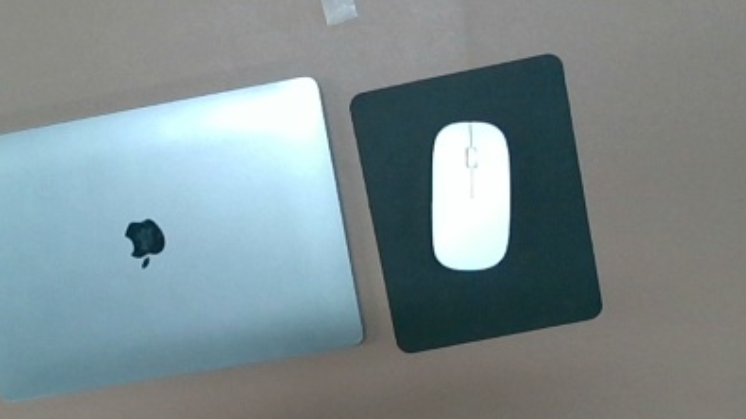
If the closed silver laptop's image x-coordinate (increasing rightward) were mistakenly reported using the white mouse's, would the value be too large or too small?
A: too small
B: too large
B
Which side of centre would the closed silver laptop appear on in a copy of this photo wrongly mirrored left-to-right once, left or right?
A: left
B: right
B
